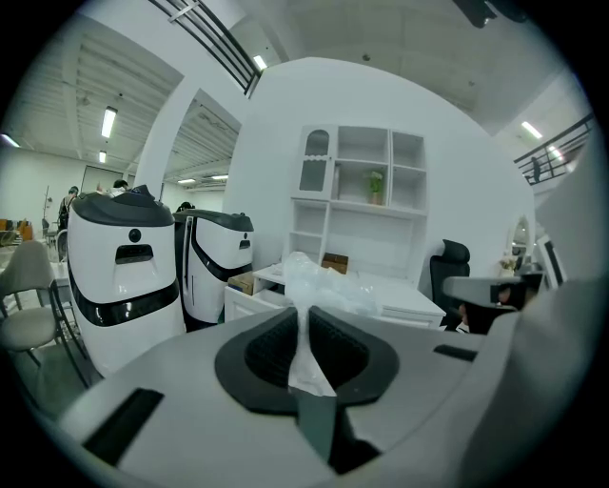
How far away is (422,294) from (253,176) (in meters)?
1.774

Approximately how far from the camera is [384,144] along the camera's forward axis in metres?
0.940

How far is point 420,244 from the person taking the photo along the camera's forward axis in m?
0.848

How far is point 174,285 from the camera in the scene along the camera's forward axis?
0.566 meters

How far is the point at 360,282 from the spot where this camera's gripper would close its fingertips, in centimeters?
84.8

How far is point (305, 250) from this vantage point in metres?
1.270

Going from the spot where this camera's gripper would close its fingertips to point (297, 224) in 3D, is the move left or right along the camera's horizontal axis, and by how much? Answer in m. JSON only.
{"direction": "left", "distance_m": 0.060}

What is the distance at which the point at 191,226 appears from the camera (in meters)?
0.868

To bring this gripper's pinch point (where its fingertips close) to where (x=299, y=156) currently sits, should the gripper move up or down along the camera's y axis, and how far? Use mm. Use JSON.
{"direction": "up", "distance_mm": 707}

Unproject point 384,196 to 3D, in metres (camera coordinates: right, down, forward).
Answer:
(0.565, -0.313, 0.896)

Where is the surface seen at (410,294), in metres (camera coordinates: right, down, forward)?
(0.616, 0.307, 0.686)

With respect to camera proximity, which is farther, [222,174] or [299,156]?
[222,174]

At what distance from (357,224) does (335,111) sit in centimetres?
116.4

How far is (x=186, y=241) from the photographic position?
86.6cm

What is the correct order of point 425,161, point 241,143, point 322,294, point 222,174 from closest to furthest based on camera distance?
1. point 322,294
2. point 425,161
3. point 241,143
4. point 222,174

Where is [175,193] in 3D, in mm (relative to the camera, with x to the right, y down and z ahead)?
(-4651, -1739, 4040)

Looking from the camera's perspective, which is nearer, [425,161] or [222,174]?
[425,161]

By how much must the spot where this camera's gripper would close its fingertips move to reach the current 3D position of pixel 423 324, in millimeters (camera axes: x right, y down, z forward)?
(538, 323, 373)

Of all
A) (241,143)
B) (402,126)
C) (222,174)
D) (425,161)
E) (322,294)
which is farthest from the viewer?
(222,174)

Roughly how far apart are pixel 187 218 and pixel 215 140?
2.238 metres

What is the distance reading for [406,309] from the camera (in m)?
0.517

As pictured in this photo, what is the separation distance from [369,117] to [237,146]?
4.997 feet

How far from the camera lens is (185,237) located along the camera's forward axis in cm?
86.7

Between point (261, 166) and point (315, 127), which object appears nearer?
point (315, 127)

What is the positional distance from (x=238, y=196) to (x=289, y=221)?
83.1 centimetres

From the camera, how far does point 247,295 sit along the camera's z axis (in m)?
0.516

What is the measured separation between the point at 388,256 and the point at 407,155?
897mm
